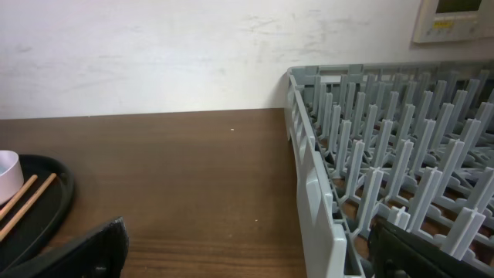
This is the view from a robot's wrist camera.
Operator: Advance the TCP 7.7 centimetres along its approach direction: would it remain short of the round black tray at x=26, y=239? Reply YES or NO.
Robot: YES
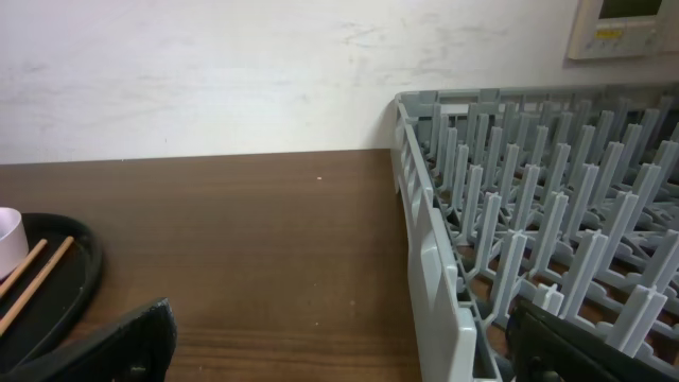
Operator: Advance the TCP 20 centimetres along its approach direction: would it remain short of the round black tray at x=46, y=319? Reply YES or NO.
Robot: NO
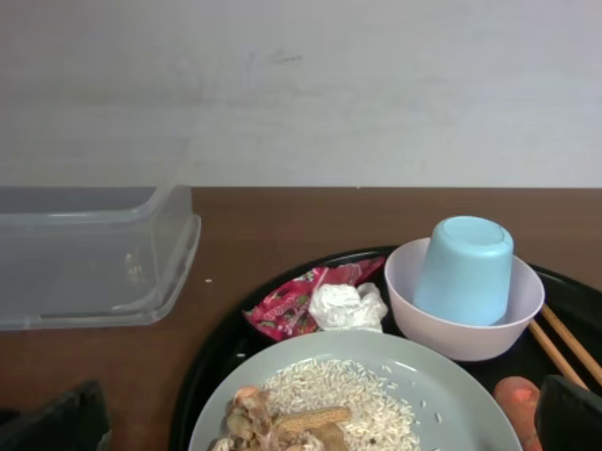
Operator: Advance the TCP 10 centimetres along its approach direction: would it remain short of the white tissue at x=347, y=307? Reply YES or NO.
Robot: YES
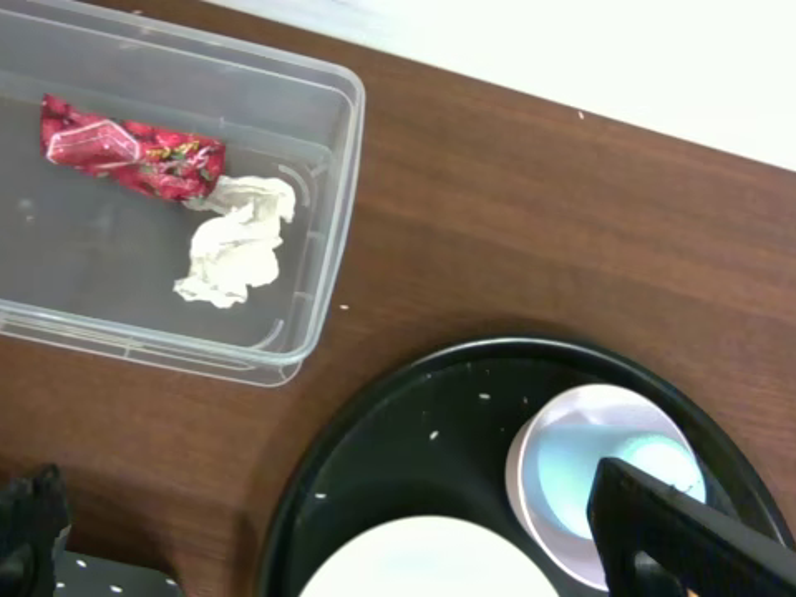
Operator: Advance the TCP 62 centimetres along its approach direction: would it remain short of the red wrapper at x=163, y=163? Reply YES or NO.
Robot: NO
